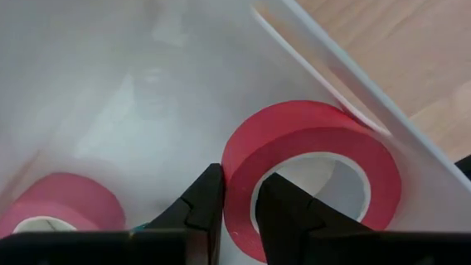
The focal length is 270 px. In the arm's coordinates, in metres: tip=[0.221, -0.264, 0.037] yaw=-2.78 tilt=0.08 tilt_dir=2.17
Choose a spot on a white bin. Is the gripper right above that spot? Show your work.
White bin: at (115, 68)
Where the gripper would land: (236, 173)
Gap right in the picture ~ -0.059 m
Gap up in the picture ~ 0.034 m
Picture right, in the arm's axes = (cos(yaw), sin(yaw)) = (cos(-2.78), sin(-2.78)) = (-0.935, -0.354)
Picture up, in the arm's axes = (-sin(yaw), cos(yaw)) = (0.354, -0.935)
Move = gap right * picture right + gap up * picture up = -0.059 * (-0.935, -0.354) + 0.034 * (0.354, -0.935) = (0.067, -0.011) m
New position = tip + move = (0.221, -0.264) + (0.067, -0.011) = (0.288, -0.275) m
Distance to move = sqrt(0.067**2 + (-0.011)**2) = 0.068 m
Lined up (within 0.02 m)? 0.068 >= 0.02, so no
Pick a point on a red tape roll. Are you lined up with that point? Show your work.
Red tape roll: at (296, 127)
Where the gripper would land: (236, 173)
Gap right in the picture ~ 0.018 m
Gap up in the picture ~ 0.025 m
Picture right, in the arm's axes = (cos(yaw), sin(yaw)) = (cos(-2.78), sin(-2.78)) = (-0.935, -0.354)
Picture up, in the arm's axes = (-sin(yaw), cos(yaw)) = (0.354, -0.935)
Move = gap right * picture right + gap up * picture up = 0.018 * (-0.935, -0.354) + 0.025 * (0.354, -0.935) = (-0.008, -0.030) m
New position = tip + move = (0.221, -0.264) + (-0.008, -0.030) = (0.213, -0.294) m
Distance to move = sqrt((-0.008)**2 + (-0.030)**2) = 0.031 m
Lined up (within 0.02 m)? 0.031 >= 0.02, so no
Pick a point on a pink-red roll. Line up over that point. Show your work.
Pink-red roll: at (65, 197)
Where the gripper would land: (236, 173)
Gap right in the picture ~ -0.089 m
Gap up in the picture ~ -0.033 m
Picture right, in the arm's axes = (cos(yaw), sin(yaw)) = (cos(-2.78), sin(-2.78)) = (-0.935, -0.354)
Picture up, in the arm's axes = (-sin(yaw), cos(yaw)) = (0.354, -0.935)
Move = gap right * picture right + gap up * picture up = -0.089 * (-0.935, -0.354) + (-0.033) * (0.354, -0.935) = (0.072, 0.062) m
New position = tip + move = (0.221, -0.264) + (0.072, 0.062) = (0.293, -0.202) m
Distance to move = sqrt(0.072**2 + 0.062**2) = 0.095 m
Lined up to begin with (within 0.02 m)? 0.095 >= 0.02, so no
